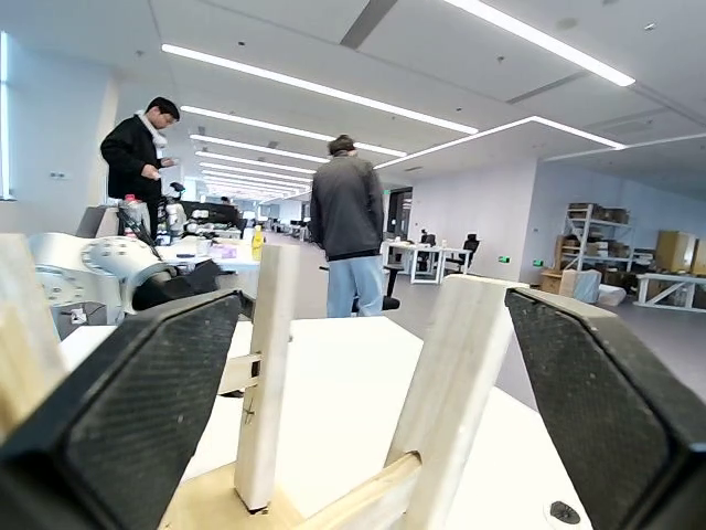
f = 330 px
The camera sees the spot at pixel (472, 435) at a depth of 21.4 cm.
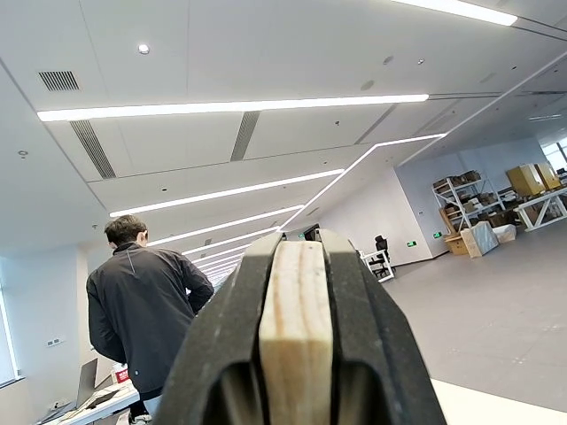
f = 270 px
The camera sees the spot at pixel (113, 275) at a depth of 118.6 cm.
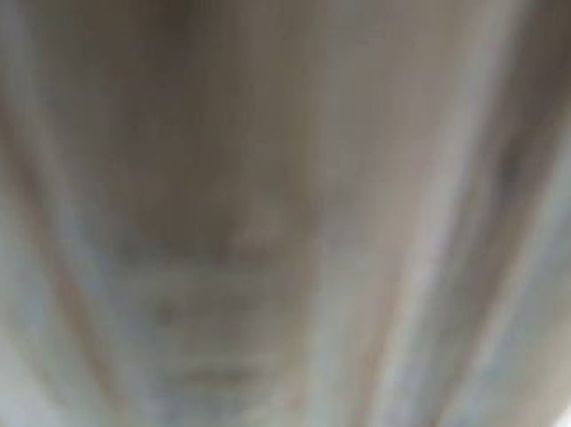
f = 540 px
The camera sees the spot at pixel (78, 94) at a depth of 4.2 cm.
